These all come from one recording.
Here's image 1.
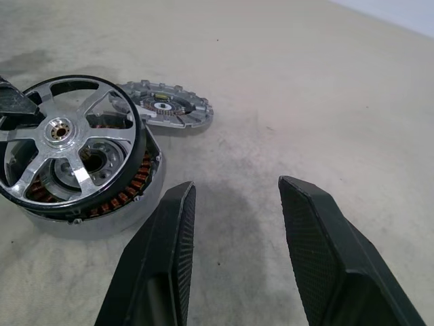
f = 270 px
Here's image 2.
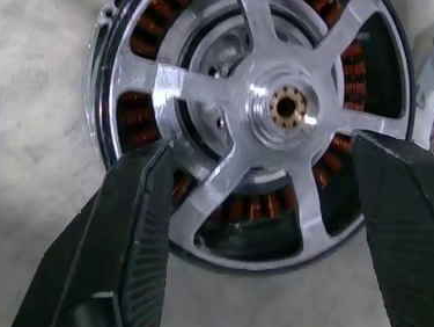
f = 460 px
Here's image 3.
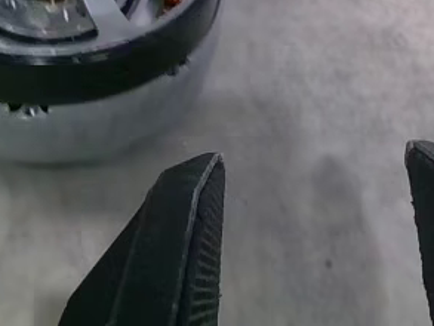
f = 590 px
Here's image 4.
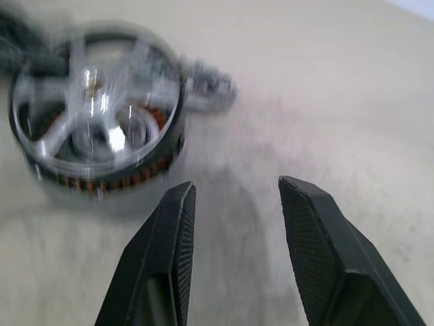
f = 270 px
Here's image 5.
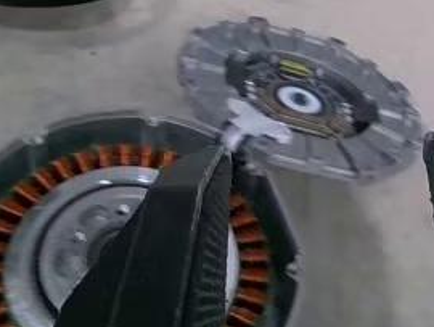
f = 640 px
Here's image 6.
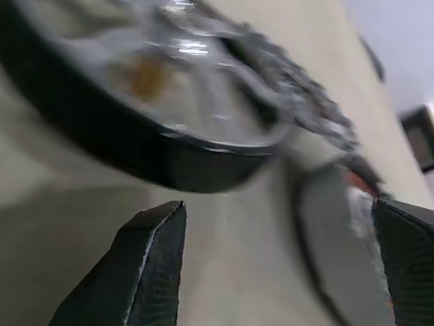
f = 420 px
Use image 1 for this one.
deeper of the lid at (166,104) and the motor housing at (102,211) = lid
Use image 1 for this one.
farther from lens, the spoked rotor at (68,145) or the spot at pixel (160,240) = spoked rotor at (68,145)
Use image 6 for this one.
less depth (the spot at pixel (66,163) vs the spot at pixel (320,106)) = spot at pixel (66,163)
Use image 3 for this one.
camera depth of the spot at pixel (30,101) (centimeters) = 12.5
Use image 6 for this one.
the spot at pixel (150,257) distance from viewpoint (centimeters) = 7.6
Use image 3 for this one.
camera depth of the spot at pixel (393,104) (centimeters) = 17.6
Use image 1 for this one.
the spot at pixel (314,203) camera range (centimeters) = 7.3
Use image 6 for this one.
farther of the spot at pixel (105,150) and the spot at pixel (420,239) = spot at pixel (105,150)
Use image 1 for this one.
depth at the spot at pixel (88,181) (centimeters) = 13.6
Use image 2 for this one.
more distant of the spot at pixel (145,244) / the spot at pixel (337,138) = spot at pixel (337,138)
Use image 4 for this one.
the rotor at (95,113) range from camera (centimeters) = 12.3
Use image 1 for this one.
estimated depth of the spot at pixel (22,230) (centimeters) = 16.5
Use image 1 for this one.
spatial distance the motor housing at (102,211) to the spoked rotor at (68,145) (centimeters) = 4.0
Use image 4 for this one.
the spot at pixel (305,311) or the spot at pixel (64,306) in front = spot at pixel (305,311)
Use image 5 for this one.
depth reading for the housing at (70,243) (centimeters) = 16.9
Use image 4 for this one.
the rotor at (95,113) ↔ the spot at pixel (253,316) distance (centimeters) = 12.8
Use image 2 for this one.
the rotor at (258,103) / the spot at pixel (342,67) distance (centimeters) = 3.2
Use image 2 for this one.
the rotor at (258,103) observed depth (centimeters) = 11.0
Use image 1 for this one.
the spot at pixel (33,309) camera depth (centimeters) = 14.0
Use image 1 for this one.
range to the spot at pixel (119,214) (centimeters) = 15.7
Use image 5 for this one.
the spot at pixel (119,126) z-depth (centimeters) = 19.1
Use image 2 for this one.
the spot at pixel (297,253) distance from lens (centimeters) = 12.9
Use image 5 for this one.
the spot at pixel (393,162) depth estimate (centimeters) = 19.7
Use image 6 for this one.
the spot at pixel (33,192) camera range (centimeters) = 8.9
